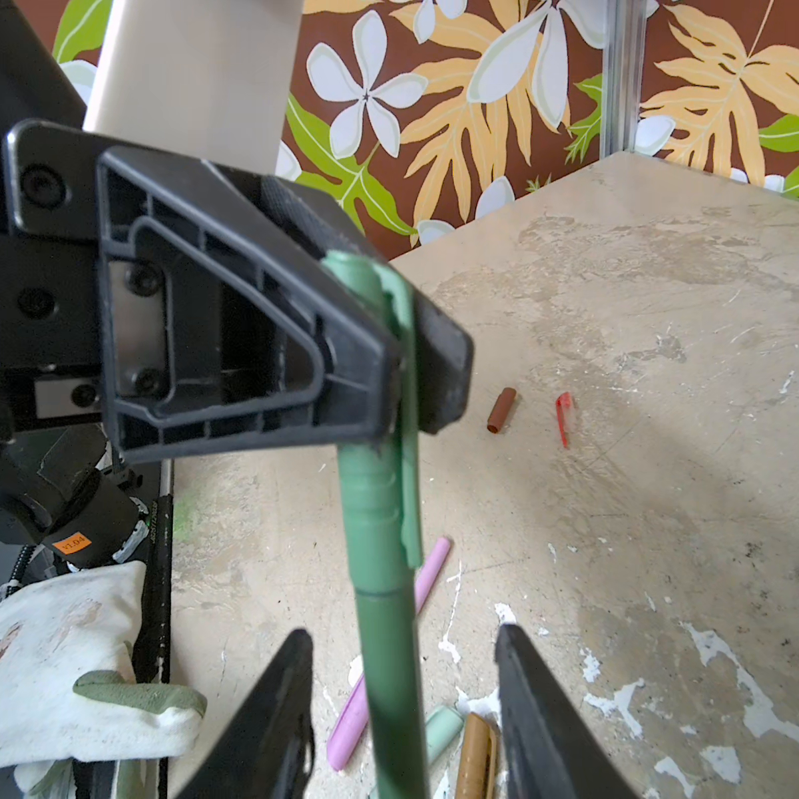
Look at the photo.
the red cap at (x=562, y=418) depth along approach from the jaw tips: 10 inches
sideways move to the brown cap at (x=501, y=410): right by 3 inches
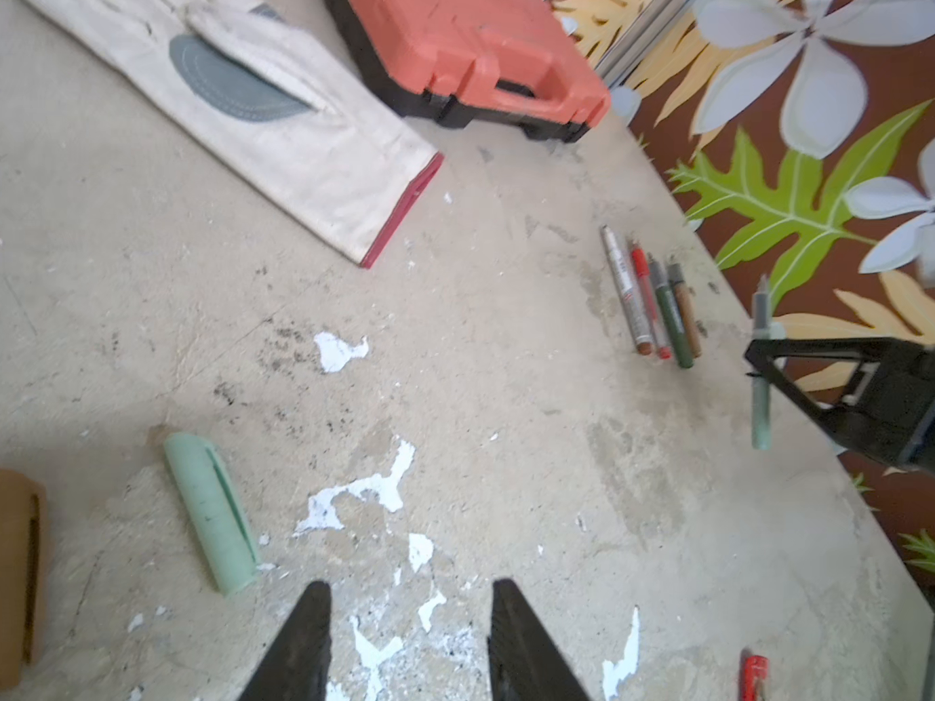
the pale green cap at (x=211, y=511) depth along approach from the jaw tips: 2 inches
sideways move to the brown cap at (x=3, y=582): left by 5 inches
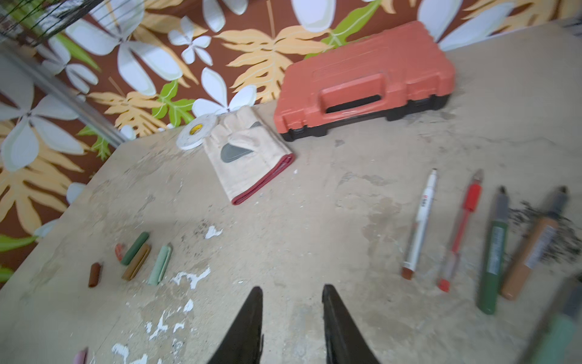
the orange case at (x=365, y=79) depth along approach from the jaw tips: 11 inches
sideways move to the orange case at (x=365, y=79): right by 5 inches
